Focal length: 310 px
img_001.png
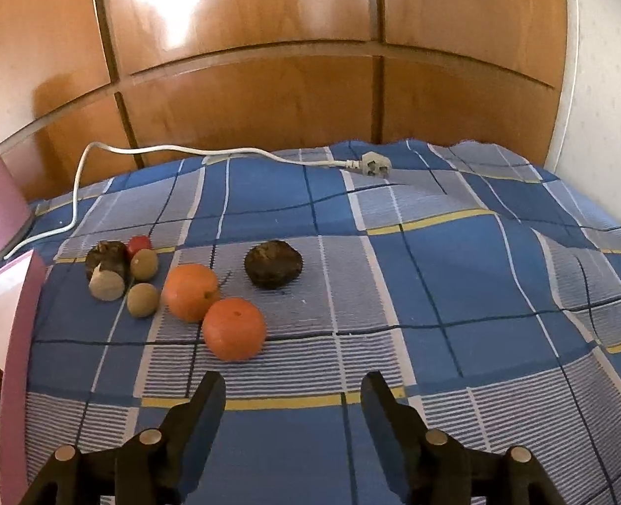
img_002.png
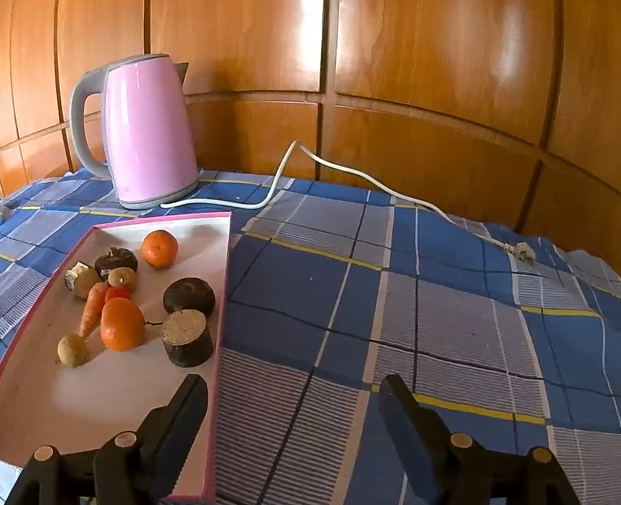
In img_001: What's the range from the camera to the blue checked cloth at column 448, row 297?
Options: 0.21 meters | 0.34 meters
0.21 meters
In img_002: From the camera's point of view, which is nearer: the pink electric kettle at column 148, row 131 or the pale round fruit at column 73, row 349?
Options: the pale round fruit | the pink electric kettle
the pale round fruit
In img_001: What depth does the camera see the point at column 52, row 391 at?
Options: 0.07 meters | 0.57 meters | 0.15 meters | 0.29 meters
0.15 meters
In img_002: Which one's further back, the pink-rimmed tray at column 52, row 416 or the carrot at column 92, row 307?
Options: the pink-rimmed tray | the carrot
the carrot
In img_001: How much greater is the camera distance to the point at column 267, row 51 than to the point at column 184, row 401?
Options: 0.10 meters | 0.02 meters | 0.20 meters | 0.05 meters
0.20 meters
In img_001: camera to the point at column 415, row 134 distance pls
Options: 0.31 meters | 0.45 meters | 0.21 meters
0.45 meters
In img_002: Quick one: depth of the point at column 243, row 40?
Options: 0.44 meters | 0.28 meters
0.44 meters
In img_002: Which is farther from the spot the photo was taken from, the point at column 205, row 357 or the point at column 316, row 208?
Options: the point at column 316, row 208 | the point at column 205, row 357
the point at column 316, row 208
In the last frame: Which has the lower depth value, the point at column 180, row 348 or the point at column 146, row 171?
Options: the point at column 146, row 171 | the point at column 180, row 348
the point at column 180, row 348
